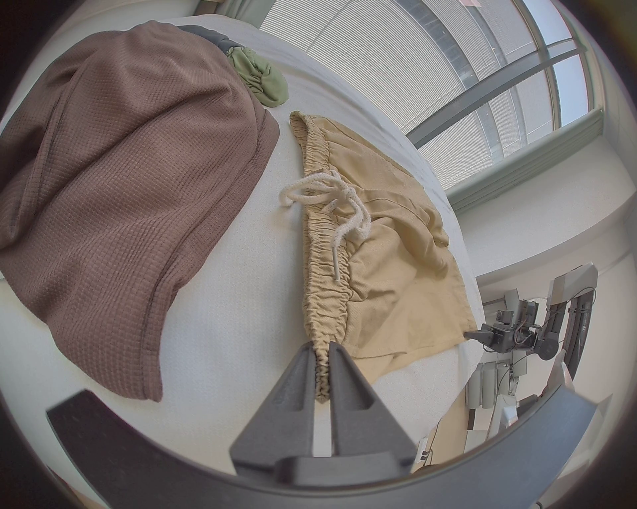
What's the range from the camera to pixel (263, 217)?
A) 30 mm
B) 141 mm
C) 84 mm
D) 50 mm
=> B
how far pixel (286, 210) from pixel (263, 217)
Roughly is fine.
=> 25 mm.
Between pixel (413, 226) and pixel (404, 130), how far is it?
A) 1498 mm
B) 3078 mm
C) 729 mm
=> A
